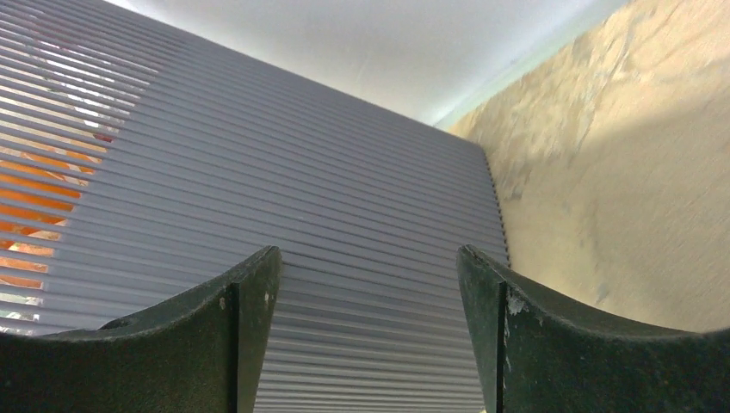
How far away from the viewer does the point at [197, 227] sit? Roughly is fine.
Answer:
approx. 16 cm
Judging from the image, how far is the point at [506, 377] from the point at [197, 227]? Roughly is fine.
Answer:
approx. 13 cm
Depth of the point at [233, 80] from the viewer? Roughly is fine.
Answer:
approx. 21 cm
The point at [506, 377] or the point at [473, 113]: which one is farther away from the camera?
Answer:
the point at [473, 113]
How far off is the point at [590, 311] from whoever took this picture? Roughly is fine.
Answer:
approx. 8 cm
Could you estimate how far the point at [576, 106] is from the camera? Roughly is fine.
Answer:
approx. 18 cm
